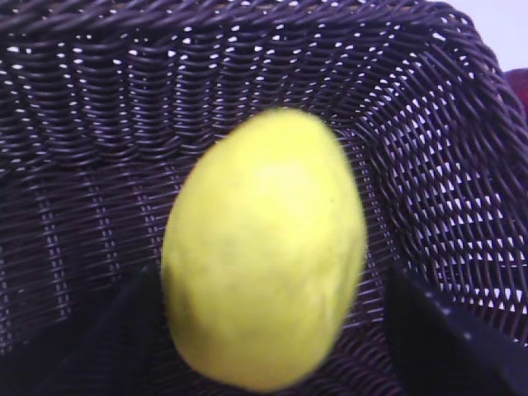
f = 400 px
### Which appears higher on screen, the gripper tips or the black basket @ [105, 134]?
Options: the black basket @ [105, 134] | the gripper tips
the black basket @ [105, 134]

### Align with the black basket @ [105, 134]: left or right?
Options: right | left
left

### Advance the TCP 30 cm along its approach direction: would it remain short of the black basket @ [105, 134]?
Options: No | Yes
No

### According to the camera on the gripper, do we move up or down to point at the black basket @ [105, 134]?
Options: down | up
up

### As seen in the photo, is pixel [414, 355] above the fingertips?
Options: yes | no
no

